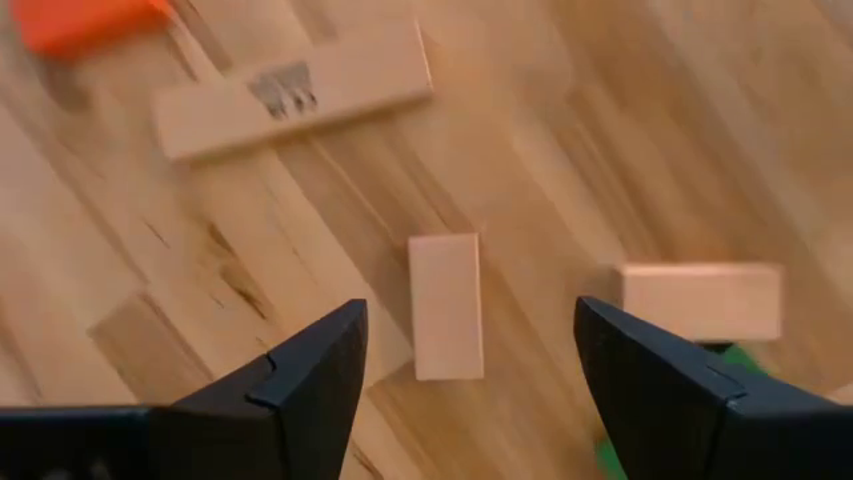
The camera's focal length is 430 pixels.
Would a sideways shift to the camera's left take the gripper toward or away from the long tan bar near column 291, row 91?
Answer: toward
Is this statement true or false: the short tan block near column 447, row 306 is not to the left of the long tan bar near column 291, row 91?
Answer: true
